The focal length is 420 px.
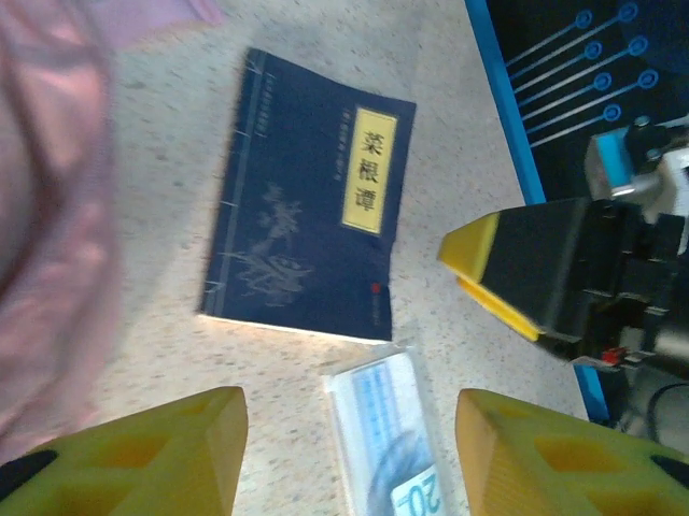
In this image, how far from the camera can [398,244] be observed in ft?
1.130

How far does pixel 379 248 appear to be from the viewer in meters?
0.308

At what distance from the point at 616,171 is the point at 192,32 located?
26.5 cm

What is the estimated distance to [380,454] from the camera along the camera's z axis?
0.947ft

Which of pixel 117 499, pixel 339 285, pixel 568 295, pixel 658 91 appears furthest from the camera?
pixel 658 91

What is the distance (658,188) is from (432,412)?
0.218m

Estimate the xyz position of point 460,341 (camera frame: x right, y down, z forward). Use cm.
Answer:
(10.2, 7.4, 36.8)

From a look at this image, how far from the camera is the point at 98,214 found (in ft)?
0.498

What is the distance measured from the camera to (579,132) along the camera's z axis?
0.489m

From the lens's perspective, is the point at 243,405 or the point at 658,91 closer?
the point at 243,405

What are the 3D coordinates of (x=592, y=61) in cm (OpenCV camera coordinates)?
(27.9, -22.0, 46.6)

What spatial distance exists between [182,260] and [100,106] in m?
0.101

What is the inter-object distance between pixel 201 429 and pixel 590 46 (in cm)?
56.2

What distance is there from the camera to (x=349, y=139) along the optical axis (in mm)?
308

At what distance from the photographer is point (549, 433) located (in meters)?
0.070

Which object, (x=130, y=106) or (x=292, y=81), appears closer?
(x=130, y=106)

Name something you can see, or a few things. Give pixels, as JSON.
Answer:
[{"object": "clear ruler packet", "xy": [382, 430]}]

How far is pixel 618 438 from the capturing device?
0.221 feet
